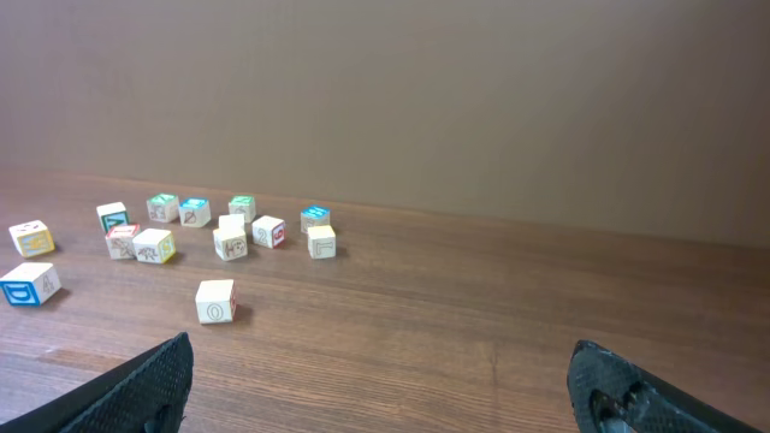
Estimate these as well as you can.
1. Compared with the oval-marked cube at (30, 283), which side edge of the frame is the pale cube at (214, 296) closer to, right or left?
Right
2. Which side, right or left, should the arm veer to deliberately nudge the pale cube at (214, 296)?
Left
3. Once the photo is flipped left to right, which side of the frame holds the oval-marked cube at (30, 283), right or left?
Right
